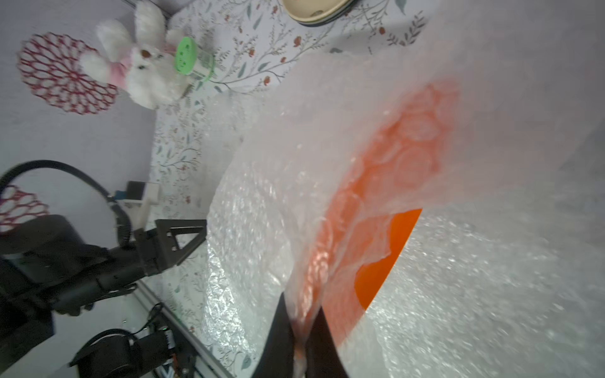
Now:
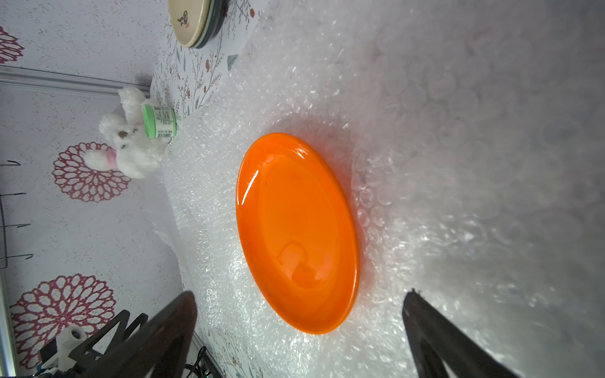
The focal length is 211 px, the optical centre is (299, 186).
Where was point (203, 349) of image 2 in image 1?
[159, 306]
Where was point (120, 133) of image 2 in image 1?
[143, 52]
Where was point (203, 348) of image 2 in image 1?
[159, 305]
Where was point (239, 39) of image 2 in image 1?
[356, 42]
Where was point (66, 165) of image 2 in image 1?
[39, 53]
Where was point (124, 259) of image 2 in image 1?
[79, 187]
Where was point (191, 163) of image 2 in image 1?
[224, 118]
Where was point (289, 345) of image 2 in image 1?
hidden
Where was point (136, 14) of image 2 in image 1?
out of view
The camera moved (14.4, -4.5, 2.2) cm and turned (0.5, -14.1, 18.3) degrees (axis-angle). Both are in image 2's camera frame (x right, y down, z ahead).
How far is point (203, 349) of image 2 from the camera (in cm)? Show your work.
Same point in image 1: (159, 306)
Lens distortion: small, but non-square pixels can throw off triangulation
Depth by eye ~ 53.8 cm
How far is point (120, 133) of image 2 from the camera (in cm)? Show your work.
Same point in image 1: (143, 52)
Lens distortion: small, but non-square pixels can throw off triangulation
Depth by eye ~ 49.3 cm
